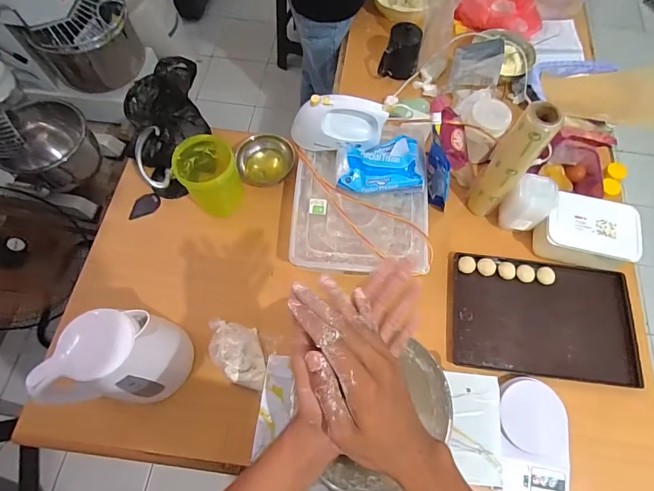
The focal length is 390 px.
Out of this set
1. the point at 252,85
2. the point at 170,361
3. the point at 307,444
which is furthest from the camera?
the point at 252,85

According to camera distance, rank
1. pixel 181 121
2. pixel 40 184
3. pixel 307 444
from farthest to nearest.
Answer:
pixel 40 184 > pixel 181 121 > pixel 307 444

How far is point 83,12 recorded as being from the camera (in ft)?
4.620

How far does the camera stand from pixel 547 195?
765 millimetres

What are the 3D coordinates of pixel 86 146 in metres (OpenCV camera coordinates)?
(-0.890, -0.369, 1.501)

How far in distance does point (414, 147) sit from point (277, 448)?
649 millimetres

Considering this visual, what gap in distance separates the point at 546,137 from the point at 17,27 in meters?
1.650

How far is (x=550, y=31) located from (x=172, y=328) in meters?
1.275

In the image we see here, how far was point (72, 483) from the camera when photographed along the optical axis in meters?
1.335

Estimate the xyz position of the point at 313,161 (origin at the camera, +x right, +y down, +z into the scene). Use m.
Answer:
(-0.028, -0.189, 0.884)

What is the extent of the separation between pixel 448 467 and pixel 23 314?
1604 mm

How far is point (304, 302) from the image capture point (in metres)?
0.340

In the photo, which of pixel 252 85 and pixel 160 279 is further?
pixel 252 85

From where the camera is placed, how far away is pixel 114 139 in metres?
1.624

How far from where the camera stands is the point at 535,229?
870mm

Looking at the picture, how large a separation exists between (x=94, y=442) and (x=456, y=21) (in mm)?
1355

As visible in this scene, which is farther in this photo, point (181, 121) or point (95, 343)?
point (181, 121)

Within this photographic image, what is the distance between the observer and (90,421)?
2.409 ft

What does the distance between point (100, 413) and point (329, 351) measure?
63.6 centimetres

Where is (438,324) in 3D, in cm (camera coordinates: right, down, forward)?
(23.5, 16.6, 80.8)

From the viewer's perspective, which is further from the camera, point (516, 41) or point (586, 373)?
point (516, 41)

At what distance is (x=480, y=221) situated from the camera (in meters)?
0.900

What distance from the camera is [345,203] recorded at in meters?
0.837
